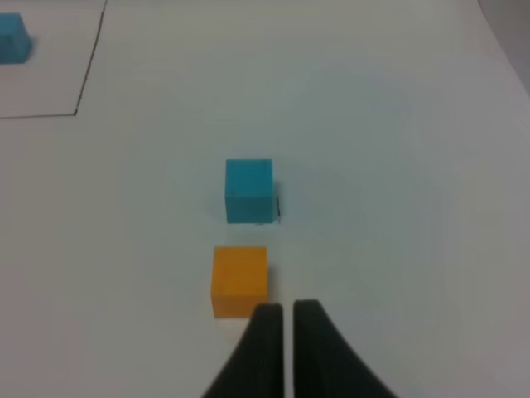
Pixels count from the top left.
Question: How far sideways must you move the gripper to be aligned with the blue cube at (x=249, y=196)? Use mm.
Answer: It's 8 mm left.

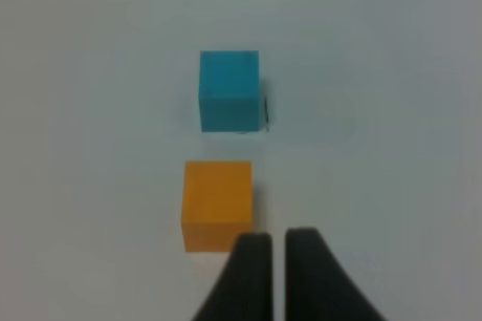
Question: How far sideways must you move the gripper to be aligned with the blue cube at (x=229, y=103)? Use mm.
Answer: It's 8 mm left.

